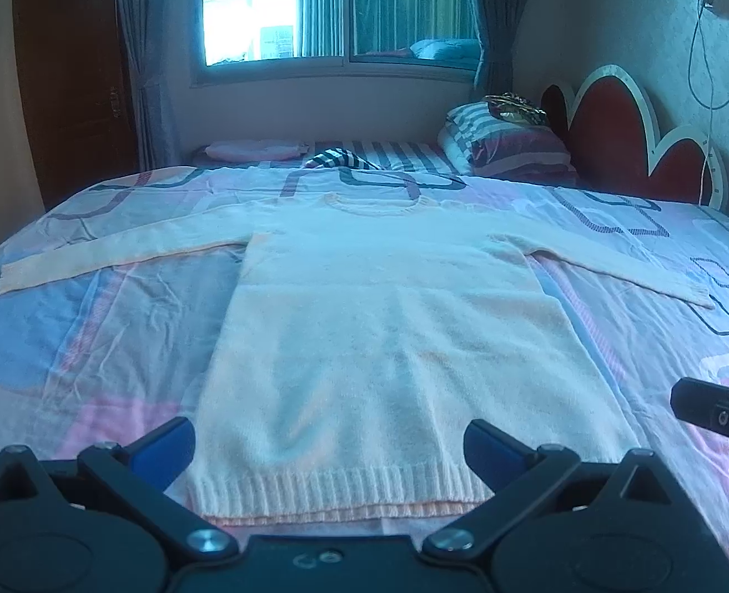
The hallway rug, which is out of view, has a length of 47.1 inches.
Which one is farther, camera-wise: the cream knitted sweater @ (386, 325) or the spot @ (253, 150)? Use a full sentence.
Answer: Of the two, the cream knitted sweater @ (386, 325) and the spot @ (253, 150), the farther is the spot @ (253, 150).
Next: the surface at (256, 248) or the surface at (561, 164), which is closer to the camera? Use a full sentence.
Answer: Comparing the surface at (256, 248) and the surface at (561, 164), the smaller distance from the camera belongs to the surface at (256, 248).
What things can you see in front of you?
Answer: I can see a knitted sweater laid out on a bed, a patterned bedspread, striped bedding, a headboard, a window with curtains, a door and my gripper.
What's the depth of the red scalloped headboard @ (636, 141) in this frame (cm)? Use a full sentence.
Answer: From the look of it, the red scalloped headboard @ (636, 141) is 136 centimetres from the camera.
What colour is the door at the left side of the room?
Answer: The door is dark brown.
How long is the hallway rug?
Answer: The hallway rug is 47.1 inches long.
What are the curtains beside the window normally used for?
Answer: Blocking light and giving privacy
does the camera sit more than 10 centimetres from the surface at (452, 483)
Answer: Yes
